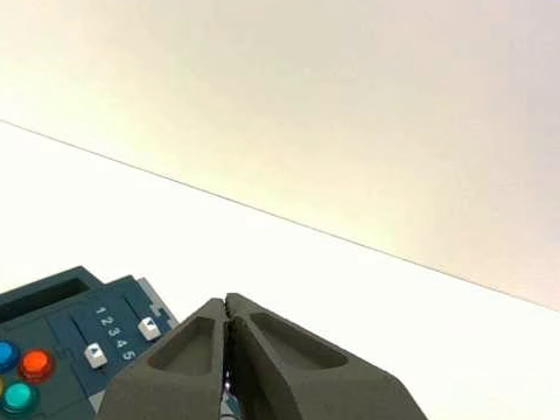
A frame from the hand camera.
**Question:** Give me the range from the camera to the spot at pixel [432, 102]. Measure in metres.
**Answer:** 0.625 metres.

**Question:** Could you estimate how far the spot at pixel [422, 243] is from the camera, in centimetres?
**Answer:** 73.0 centimetres.

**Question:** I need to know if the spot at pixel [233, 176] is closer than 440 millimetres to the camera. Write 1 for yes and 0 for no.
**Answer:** 0

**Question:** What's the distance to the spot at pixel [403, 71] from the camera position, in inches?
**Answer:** 24.3 inches.

